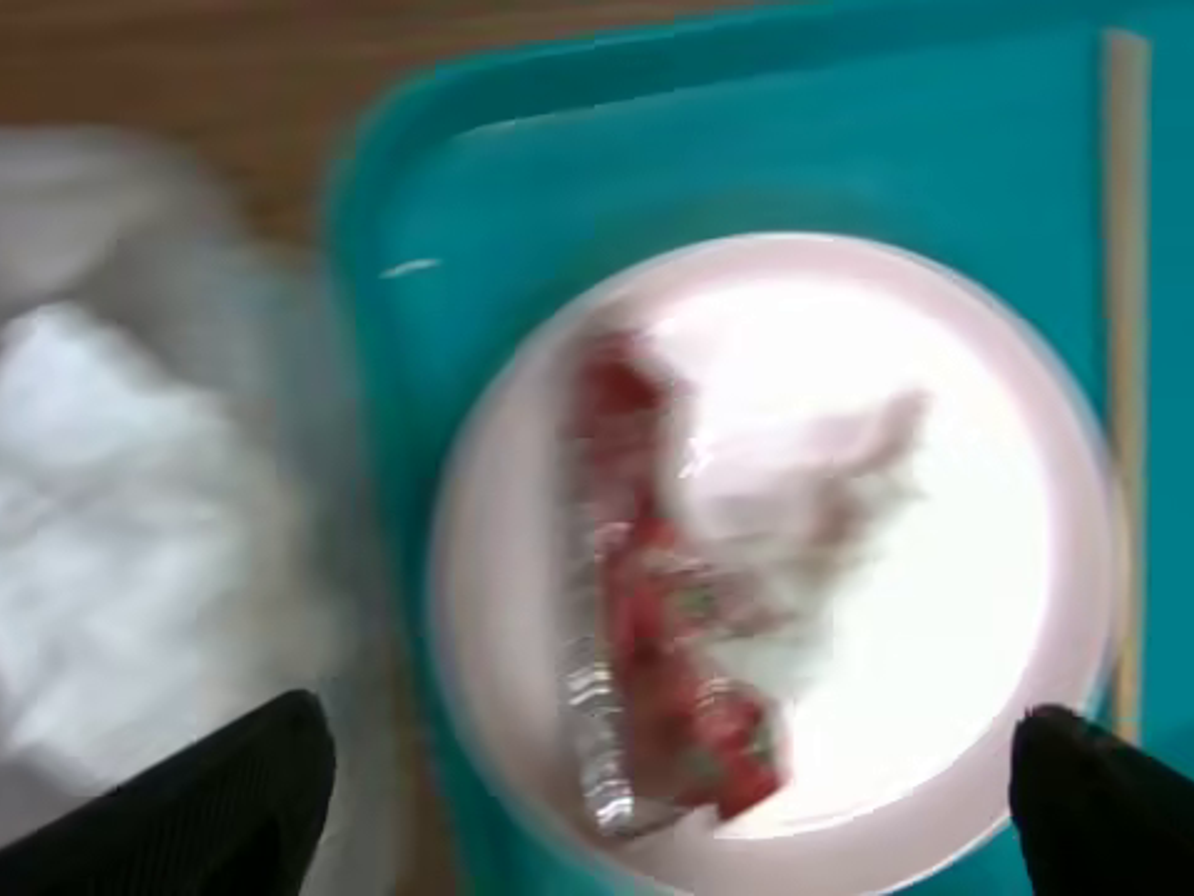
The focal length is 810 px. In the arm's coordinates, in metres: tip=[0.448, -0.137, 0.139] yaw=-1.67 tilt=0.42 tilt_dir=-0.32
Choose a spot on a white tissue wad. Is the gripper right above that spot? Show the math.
White tissue wad: pixel (95, 521)
Where the gripper would land: (627, 554)
Offset right in the picture ≈ -0.129 m
Offset up in the picture ≈ 0.009 m
Picture right, in the arm's axes = (cos(yaw), sin(yaw)) = (cos(-1.67), sin(-1.67)) = (-0.099, -0.995)
Picture up, in the arm's axes = (-sin(yaw), cos(yaw)) = (0.995, -0.099)
Move = offset right × picture right + offset up × picture up = -0.129 × (-0.099, -0.995) + 0.009 × (0.995, -0.099) = (0.022, 0.127) m
Target = tip + move = (0.448, -0.137) + (0.022, 0.127) = (0.470, -0.010) m
Length of the move = √(0.022² + 0.127²) = 0.129 m
Lined up (within 0.02 m)? 0.129 ≥ 0.02, so no
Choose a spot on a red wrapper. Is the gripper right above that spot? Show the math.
Red wrapper: pixel (670, 606)
Where the gripper would land: (627, 554)
Offset right in the picture ≈ 0.013 m
Offset up in the picture ≈ -0.015 m
Picture right, in the arm's axes = (cos(yaw), sin(yaw)) = (cos(-1.67), sin(-1.67)) = (-0.099, -0.995)
Picture up, in the arm's axes = (-sin(yaw), cos(yaw)) = (0.995, -0.099)
Move = offset right × picture right + offset up × picture up = 0.013 × (-0.099, -0.995) + (-0.015) × (0.995, -0.099) = (-0.016, -0.011) m
Target = tip + move = (0.448, -0.137) + (-0.016, -0.011) = (0.432, -0.148) m
Length of the move = √((-0.016)² + (-0.011)²) = 0.019 m
Lined up (within 0.02 m)? 0.019 < 0.02, so yes
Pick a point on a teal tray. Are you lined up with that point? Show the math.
Teal tray: pixel (886, 123)
Where the gripper would land: (627, 554)
Offset right in the picture ≈ 0.075 m
Offset up in the picture ≈ 0.122 m
Picture right, in the arm's axes = (cos(yaw), sin(yaw)) = (cos(-1.67), sin(-1.67)) = (-0.099, -0.995)
Picture up, in the arm's axes = (-sin(yaw), cos(yaw)) = (0.995, -0.099)
Move = offset right × picture right + offset up × picture up = 0.075 × (-0.099, -0.995) + 0.122 × (0.995, -0.099) = (0.114, -0.087) m
Target = tip + move = (0.448, -0.137) + (0.114, -0.087) = (0.562, -0.224) m
Length of the move = √(0.114² + (-0.087)²) = 0.143 m
Lined up (within 0.02 m)? 0.143 ≥ 0.02, so no
